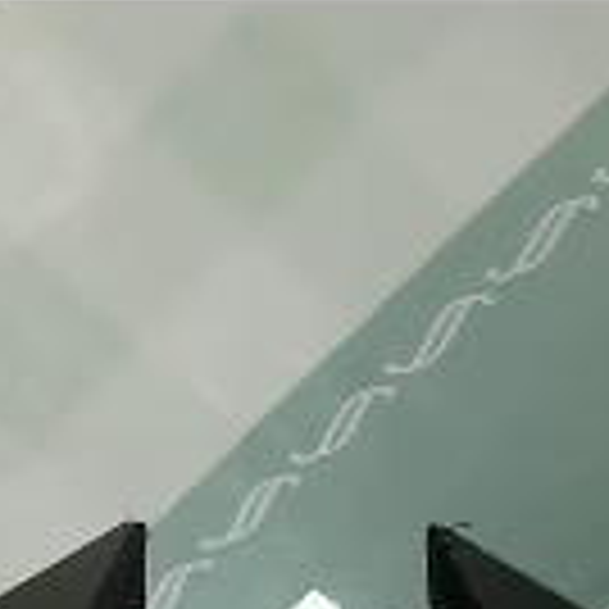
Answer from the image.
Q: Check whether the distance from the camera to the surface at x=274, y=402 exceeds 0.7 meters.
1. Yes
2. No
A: 2
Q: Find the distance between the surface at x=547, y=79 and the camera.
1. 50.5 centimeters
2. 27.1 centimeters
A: 2
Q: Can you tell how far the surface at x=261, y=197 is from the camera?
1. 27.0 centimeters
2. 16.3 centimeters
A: 1
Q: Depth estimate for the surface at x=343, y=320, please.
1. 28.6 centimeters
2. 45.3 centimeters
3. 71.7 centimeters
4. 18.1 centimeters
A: 1
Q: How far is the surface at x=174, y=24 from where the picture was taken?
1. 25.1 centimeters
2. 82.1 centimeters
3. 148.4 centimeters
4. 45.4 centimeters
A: 1
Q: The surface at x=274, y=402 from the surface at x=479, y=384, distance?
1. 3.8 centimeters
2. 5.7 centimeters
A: 2
